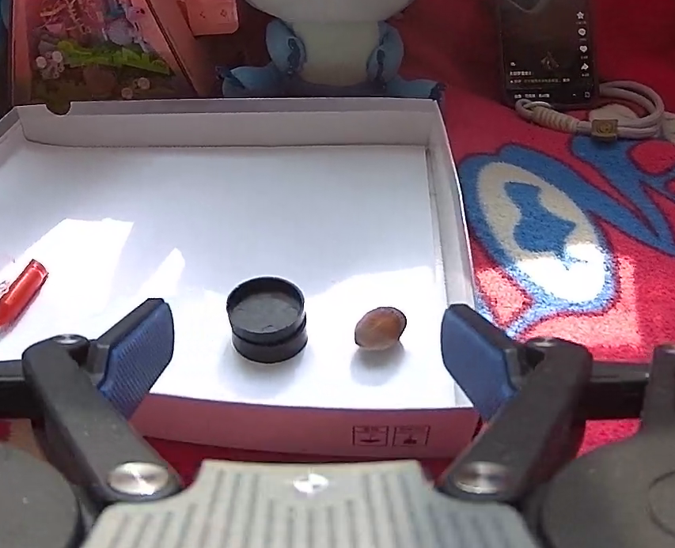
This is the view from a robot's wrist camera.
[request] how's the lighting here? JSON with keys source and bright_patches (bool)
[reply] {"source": "looks like sunlight", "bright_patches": true}
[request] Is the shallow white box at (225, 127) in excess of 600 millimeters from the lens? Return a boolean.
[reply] False
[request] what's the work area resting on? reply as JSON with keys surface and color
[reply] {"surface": "patterned blanket", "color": "red"}
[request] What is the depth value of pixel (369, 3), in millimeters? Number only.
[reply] 356
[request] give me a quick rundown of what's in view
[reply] A two-fingered gripper with blue pads faces a shallow white box holding a black round container, a brown oval nut-like object and a red item at the left. Behind and beside it are a blue and white plush toy, a phone with its screen on, a coiled cable and a red patterned blanket.
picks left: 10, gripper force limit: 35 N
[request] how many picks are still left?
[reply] 10 picks
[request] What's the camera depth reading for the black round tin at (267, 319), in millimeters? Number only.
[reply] 251
